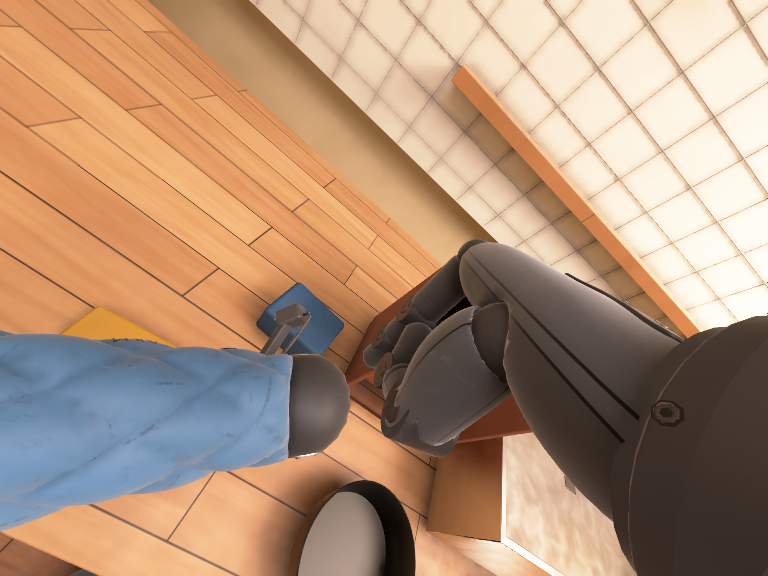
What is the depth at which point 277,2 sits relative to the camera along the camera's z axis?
3.429 feet

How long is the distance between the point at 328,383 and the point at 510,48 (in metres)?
1.202

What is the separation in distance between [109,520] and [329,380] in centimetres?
33.7

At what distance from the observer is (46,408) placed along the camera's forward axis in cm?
9.5

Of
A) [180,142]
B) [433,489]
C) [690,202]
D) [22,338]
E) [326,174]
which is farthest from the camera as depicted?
[690,202]

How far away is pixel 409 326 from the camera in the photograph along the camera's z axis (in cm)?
14.1

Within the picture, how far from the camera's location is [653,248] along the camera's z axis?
1153mm

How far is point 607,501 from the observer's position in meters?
0.054

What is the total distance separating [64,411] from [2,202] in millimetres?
518

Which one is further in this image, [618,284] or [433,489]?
[618,284]

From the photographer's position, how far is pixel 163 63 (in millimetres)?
672

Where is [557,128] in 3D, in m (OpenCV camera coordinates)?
(0.625, -0.575, 1.011)

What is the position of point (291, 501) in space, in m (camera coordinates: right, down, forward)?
(-0.133, 0.307, 0.404)

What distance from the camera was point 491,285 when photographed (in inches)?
3.70

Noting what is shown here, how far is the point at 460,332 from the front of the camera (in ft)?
0.281

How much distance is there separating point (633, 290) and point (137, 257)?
1.750m

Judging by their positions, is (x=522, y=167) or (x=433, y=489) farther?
(x=522, y=167)

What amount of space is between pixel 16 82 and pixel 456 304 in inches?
31.28

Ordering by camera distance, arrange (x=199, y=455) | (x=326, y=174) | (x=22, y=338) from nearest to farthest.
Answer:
1. (x=22, y=338)
2. (x=199, y=455)
3. (x=326, y=174)

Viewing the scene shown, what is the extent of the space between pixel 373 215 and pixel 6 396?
82.9cm

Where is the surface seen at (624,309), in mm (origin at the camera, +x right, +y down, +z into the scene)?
(59, 5, 69)

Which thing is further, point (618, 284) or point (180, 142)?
point (618, 284)

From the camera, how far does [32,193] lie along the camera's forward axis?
40.3cm
